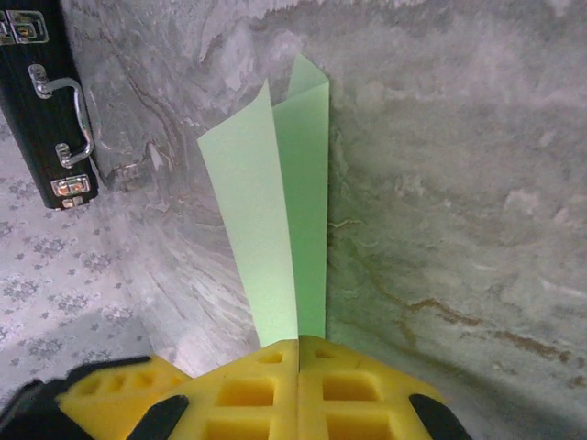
### How far does the camera sit from the spot at (524,379)? [centimetres]
7.0 cm.

### Can you tell how far the spot at (279,177) is from the camera? [centimetres]
11.6 cm.

### Which has the larger distance to the camera, the spot at (62,46) or the spot at (426,145)?
The spot at (62,46).

### Which is the far one, the spot at (448,125) or the spot at (79,59)?
The spot at (79,59).

